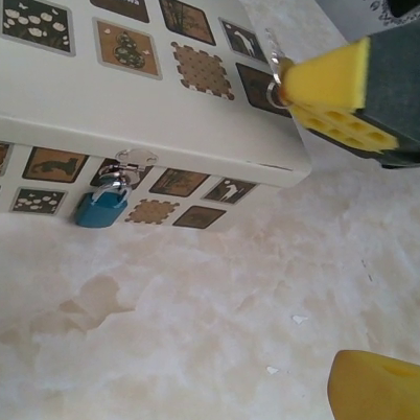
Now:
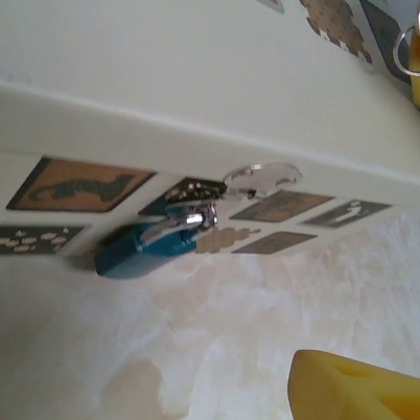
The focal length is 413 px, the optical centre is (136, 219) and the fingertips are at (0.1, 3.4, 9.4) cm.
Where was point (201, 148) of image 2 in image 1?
[97, 146]
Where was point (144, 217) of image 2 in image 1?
[94, 187]
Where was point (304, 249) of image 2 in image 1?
[231, 226]
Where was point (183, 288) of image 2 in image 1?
[138, 243]
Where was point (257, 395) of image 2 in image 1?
[186, 309]
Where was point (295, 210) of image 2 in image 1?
[189, 186]
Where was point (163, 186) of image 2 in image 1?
[96, 165]
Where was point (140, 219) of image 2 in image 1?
[92, 189]
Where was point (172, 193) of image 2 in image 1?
[102, 170]
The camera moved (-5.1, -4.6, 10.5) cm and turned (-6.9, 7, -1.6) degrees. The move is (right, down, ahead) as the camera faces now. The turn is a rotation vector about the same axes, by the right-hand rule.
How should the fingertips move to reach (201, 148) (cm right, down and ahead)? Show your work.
In image 1: (97, 146)
Lens distortion: small
Corrected for the turn = (97, 146) rotated by (6.9, -7, 1.6) degrees = (46, 89)
Disparity in x = 46 - 201 = -155 px
Pixels from centre = 46 - 136 = -90 px
Depth = (focal length × move right - pixels from centre × move ahead) / disparity = (413 × (-5.1) - (-90) × 10.5) / (-155) = (-2106.3 - (-945)) / (-155) = -1161.3 / (-155) = 7.5 cm
Right of the camera = (x - centre x) × depth / focal length = (201 - 136) × 7.5 / 413 = 1.2 cm
Down from the camera = (y - centre y) × depth / focal length = (148 - 219) × 7.5 / 413 = -1.3 cm
Offset = (right, down, depth) - fingertips = (1.2, -1.3, 7.5) - (0.1, 3.4, 9.4) = (1.1, -4.7, -1.9) cm
Would the fingertips close on that exact spot? no
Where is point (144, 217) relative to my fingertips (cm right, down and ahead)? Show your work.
In image 1: (94, 187)
Lens distortion: small
Corrected for the turn = (94, 187) rotated by (6.9, -7, 1.6) degrees = (43, 133)
Disparity in x = 43 - 144 = -101 px
Pixels from centre = 43 - 136 = -93 px
Depth = (focal length × move right - pixels from centre × move ahead) / disparity = (413 × (-5.1) - (-93) × 10.5) / (-101) = (-2106.3 - (-976.5)) / (-101) = -1129.8 / (-101) = 11.2 cm
Right of the camera = (x - centre x) × depth / focal length = (144 - 136) × 11.2 / 413 = 0.2 cm
Down from the camera = (y - centre y) × depth / focal length = (217 - 219) × 11.2 / 413 = -0.1 cm
Offset = (right, down, depth) - fingertips = (0.2, -0.1, 11.2) - (0.1, 3.4, 9.4) = (0.1, -3.5, 1.8) cm
Would the fingertips close on that exact spot? no
